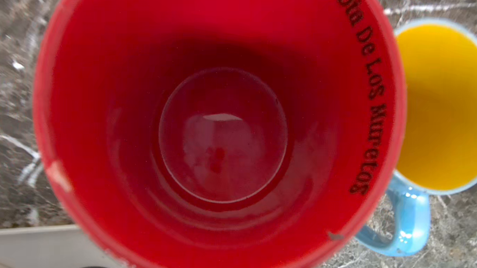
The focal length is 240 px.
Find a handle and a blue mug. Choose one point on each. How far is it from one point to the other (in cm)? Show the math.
Handle: at (410, 201), depth ≈ 12.7 cm
Blue mug: at (456, 90), depth ≈ 14.2 cm
Gap in the image plane ≈ 7.1 cm
Depth gap = 14.2 - 12.7 = 1.5 cm
Total distance = √(gap in the image plane² + depth gap²) = √(7.1² + 1.5²) = 7.3 cm
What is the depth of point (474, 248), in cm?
24.9
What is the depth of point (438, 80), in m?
0.148
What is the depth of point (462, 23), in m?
0.261
